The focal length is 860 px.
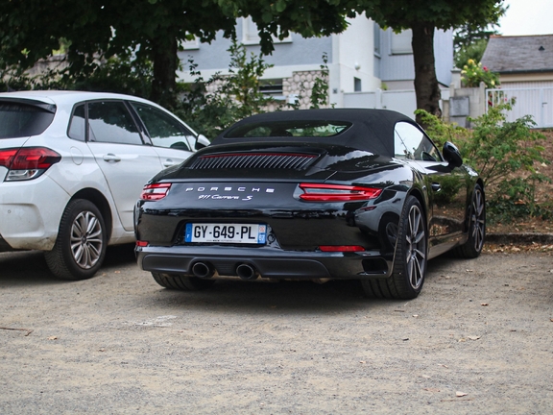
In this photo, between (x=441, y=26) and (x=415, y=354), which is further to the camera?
(x=441, y=26)

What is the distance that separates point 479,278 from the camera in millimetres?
7258

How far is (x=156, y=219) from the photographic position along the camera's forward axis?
19.3ft

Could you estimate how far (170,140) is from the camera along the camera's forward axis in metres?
8.81

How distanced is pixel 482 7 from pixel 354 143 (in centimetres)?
900

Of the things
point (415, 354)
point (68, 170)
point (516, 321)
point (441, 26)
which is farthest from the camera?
point (441, 26)

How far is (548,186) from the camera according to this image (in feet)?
40.1

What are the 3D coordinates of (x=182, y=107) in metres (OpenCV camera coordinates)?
(-1.50, -1.61, 13.72)

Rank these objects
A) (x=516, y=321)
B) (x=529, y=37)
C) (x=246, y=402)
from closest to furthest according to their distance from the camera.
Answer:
(x=246, y=402) < (x=516, y=321) < (x=529, y=37)

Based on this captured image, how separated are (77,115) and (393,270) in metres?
3.28

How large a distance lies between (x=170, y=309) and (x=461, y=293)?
7.25ft

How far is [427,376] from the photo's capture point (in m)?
4.15

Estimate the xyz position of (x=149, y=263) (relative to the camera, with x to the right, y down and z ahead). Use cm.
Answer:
(-88, 39, 595)

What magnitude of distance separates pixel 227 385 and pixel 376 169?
2.33 meters

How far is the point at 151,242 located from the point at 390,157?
1.88 m

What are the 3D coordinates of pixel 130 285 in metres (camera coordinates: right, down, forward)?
(-1.21, 0.65, 7.10)

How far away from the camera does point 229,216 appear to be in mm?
5623

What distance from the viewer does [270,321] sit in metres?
5.56

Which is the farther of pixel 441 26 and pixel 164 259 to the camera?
pixel 441 26

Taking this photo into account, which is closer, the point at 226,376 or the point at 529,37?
the point at 226,376

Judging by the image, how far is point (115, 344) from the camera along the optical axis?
16.2 feet

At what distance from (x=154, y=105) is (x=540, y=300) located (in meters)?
4.40

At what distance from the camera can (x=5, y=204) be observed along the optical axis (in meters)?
6.76
